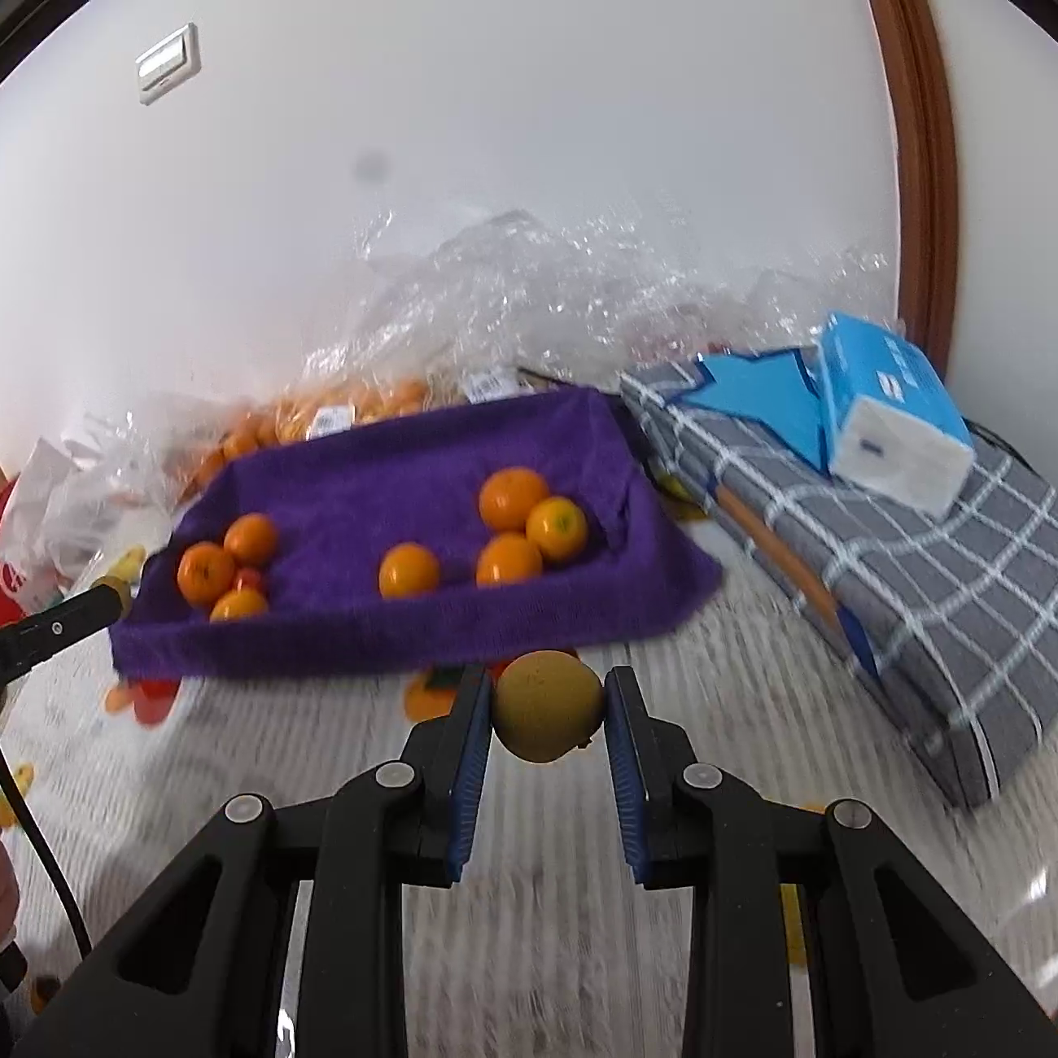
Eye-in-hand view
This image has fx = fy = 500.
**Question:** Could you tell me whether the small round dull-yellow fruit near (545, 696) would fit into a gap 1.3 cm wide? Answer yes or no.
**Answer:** No

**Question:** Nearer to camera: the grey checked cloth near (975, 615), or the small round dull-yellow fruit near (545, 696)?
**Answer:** The small round dull-yellow fruit

